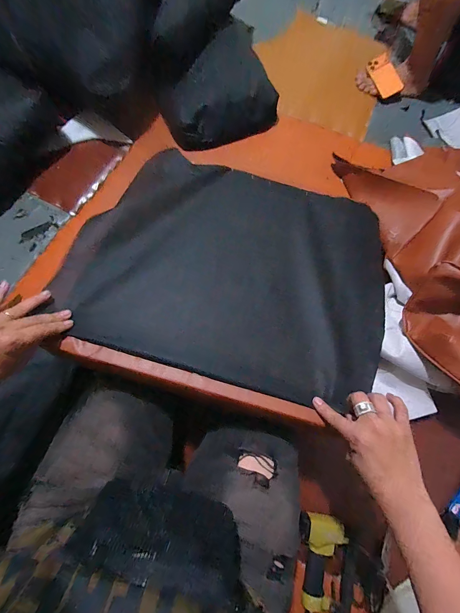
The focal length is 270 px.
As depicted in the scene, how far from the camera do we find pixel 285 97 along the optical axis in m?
0.902

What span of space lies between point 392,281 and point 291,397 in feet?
1.615

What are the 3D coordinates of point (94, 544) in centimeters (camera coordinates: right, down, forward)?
(-13.6, 23.8, 27.1)

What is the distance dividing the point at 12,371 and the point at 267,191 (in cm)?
60.2

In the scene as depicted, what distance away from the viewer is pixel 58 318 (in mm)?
431

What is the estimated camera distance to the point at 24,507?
1.329 ft

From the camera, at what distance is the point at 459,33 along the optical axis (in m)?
0.792

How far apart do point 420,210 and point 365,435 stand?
2.045ft

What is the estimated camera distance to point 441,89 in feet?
2.921

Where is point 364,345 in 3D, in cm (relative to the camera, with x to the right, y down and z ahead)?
(24.2, 7.0, 47.4)

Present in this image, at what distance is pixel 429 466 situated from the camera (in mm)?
660

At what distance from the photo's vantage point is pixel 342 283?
1.755ft

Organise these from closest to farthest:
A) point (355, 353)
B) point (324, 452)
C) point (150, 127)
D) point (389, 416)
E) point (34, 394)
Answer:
point (389, 416)
point (355, 353)
point (34, 394)
point (324, 452)
point (150, 127)

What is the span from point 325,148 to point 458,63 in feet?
1.626

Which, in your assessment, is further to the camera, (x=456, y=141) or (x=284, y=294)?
(x=456, y=141)

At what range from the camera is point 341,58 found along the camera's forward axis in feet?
3.238

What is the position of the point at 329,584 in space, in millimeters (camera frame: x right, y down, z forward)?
(215, 596, 572)

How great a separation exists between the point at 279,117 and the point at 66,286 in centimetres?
86.7

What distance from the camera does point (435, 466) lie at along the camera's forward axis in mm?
655

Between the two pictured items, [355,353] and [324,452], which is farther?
[324,452]

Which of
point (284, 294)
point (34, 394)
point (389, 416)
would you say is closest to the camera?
point (389, 416)

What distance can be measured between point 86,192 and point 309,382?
0.832 metres

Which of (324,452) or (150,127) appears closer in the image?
(324,452)
